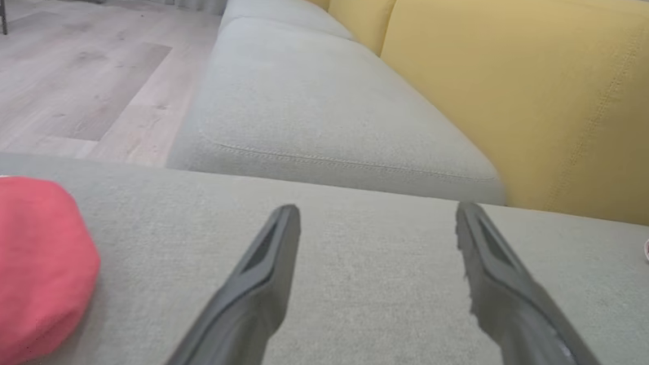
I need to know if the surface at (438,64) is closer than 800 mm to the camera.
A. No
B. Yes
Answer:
A
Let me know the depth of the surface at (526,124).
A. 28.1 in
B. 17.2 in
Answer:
A
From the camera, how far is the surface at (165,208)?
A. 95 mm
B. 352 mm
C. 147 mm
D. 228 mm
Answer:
B
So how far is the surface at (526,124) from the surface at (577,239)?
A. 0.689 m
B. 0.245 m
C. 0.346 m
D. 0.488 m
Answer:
C
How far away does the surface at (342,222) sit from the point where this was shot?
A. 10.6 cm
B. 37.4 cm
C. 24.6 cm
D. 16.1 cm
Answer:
B
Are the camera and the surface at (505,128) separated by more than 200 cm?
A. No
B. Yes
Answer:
A
